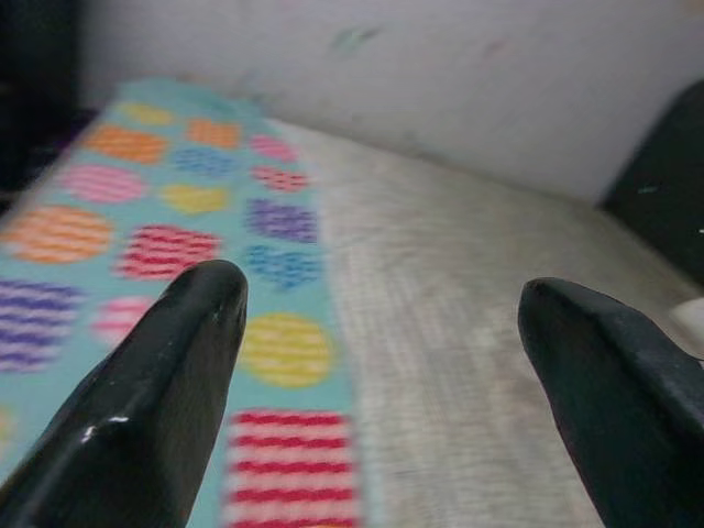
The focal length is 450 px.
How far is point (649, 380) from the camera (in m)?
0.062
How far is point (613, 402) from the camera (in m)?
0.069
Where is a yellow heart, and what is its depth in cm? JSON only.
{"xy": [187, 198], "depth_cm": 79.2}
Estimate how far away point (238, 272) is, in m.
0.096
